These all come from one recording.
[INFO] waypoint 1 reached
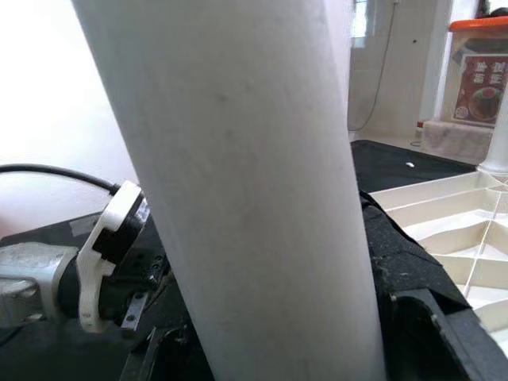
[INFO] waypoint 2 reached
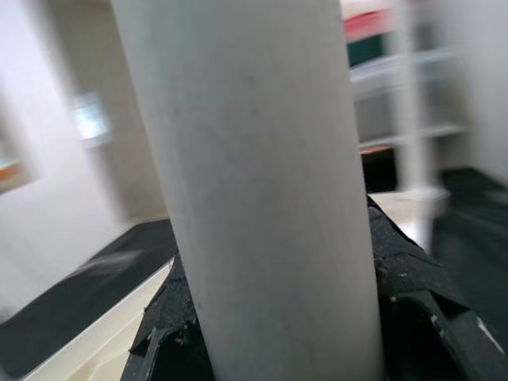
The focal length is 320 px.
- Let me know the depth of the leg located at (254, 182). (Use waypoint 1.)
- Around 5.3 centimeters
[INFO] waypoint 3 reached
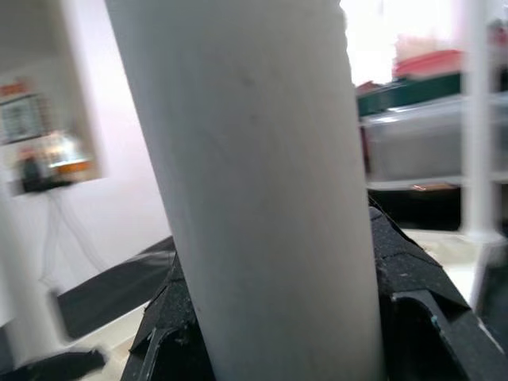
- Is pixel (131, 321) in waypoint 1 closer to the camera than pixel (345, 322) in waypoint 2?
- No
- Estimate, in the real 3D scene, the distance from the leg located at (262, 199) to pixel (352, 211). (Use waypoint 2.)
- Around 1.6 centimeters
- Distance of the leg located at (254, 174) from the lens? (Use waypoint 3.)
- Around 5.3 centimeters
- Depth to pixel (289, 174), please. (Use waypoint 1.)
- Around 5.4 centimeters
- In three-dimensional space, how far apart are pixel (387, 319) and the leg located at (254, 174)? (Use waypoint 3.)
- Around 3.7 centimeters
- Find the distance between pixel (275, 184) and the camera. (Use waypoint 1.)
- Around 5.4 centimeters
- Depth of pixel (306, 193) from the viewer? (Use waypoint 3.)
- Around 5.4 centimeters
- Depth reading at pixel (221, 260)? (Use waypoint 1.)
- Around 5.4 centimeters
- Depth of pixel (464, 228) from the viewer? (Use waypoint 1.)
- Around 42.1 centimeters
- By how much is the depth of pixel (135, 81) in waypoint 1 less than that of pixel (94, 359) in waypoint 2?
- 24.3 centimeters
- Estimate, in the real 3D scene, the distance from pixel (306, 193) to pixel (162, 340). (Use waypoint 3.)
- Around 3.8 centimeters
